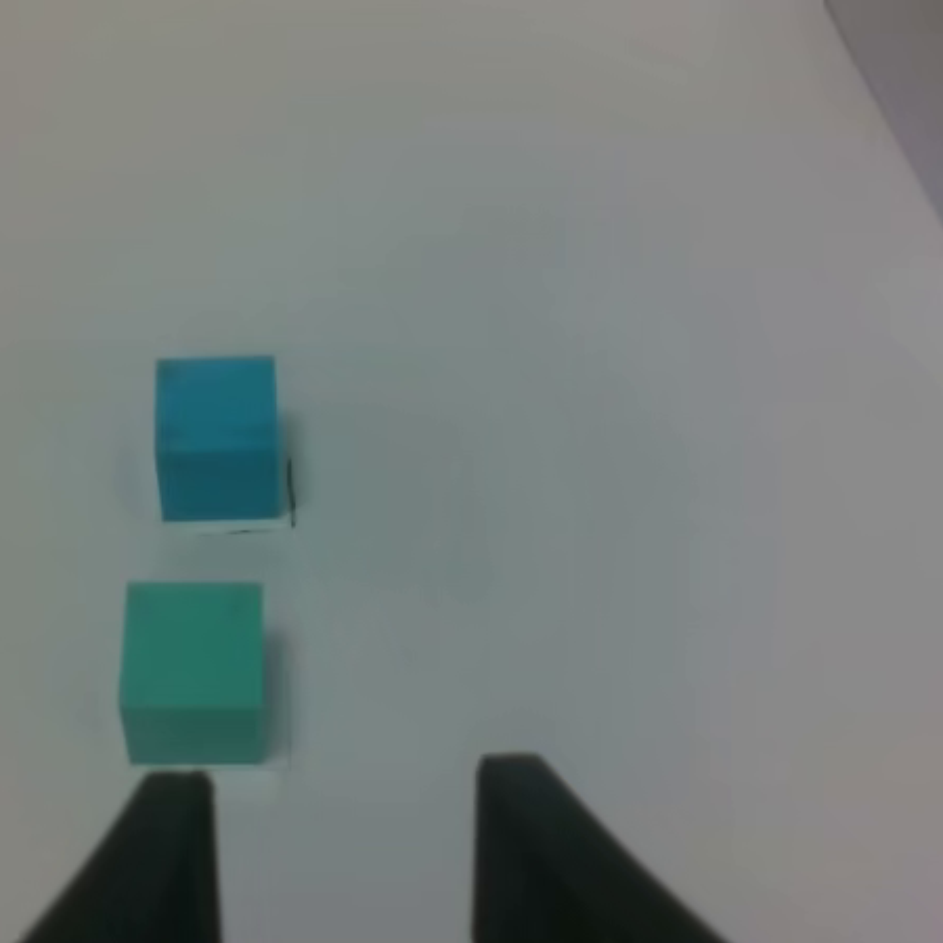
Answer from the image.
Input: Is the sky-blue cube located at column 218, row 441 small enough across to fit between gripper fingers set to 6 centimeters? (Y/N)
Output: Y
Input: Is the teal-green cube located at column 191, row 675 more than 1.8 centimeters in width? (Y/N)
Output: Y
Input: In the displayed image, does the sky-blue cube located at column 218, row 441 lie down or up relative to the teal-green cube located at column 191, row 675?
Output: up
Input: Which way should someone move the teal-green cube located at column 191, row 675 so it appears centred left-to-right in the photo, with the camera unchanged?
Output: right
